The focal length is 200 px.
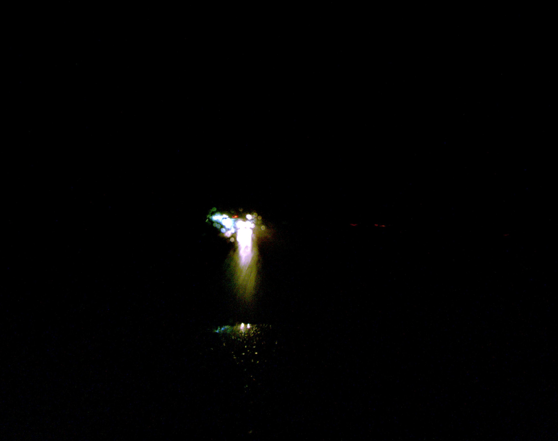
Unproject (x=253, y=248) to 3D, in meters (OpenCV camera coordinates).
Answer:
(-1.61, 1.58, 12.05)

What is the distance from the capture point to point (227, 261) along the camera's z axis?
27.7ft

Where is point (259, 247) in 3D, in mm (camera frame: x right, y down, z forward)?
(-1296, 1547, 12201)

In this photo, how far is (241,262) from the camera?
316 inches

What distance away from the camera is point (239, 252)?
10611 mm

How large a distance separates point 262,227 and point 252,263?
27.5 meters

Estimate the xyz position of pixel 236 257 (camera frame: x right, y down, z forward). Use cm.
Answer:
(-203, 164, 920)

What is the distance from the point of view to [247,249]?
1134cm

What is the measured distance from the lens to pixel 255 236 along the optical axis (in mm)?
19513

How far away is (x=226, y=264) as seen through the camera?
7776mm

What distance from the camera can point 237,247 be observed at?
42.0 ft

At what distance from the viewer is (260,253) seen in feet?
33.4

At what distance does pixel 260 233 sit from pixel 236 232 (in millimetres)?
3687

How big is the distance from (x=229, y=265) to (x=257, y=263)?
1105mm

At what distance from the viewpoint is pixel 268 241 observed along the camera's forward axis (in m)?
15.3

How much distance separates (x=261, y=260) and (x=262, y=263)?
61 centimetres
